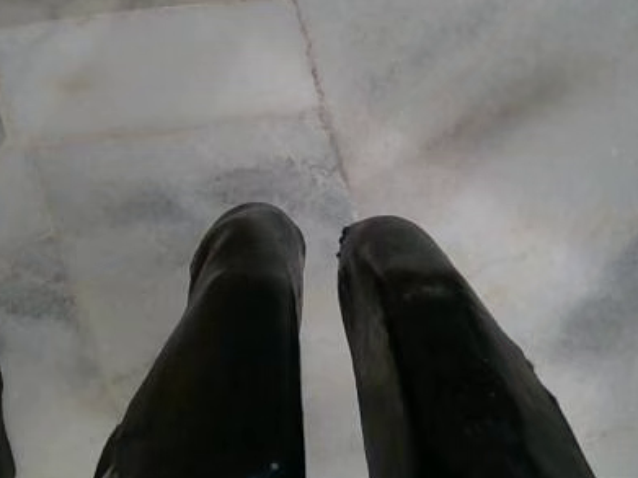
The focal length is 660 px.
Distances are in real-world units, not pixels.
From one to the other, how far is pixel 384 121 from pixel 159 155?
0.221 meters

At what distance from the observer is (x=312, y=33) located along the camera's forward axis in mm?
628

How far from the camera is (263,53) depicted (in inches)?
24.80

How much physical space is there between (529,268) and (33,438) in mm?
514

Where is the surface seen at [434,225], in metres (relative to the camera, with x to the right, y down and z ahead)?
(0.111, -0.013, 0.641)

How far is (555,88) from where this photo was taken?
63.2 centimetres

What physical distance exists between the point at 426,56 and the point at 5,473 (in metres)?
0.568

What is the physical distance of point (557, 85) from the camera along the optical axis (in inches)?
24.85

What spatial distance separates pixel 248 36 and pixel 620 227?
1.322 ft

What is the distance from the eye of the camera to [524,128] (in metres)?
0.635

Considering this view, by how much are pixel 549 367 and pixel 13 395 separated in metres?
0.525

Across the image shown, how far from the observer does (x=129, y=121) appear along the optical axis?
0.636 m

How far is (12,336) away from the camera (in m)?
0.649

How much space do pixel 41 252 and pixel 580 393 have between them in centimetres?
54.2

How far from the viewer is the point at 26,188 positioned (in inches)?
25.09

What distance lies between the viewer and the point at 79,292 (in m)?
0.645

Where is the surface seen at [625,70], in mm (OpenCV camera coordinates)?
(294, -162, 630)

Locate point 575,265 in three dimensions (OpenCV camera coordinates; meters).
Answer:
(0.246, 0.024, 0.645)
